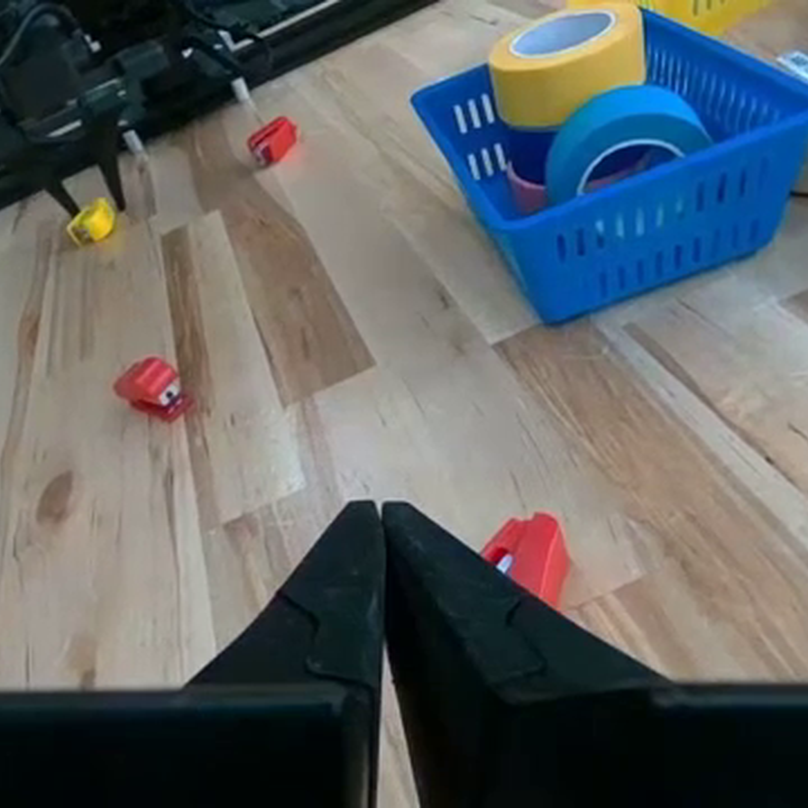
tip-to-blue basket at <692, 214> offset: 0.120 m to the right; 0.030 m up; 0.163 m forward
tip-to-yellow tape roll at <571, 57> offset: 0.087 m to the right; 0.084 m up; 0.210 m forward
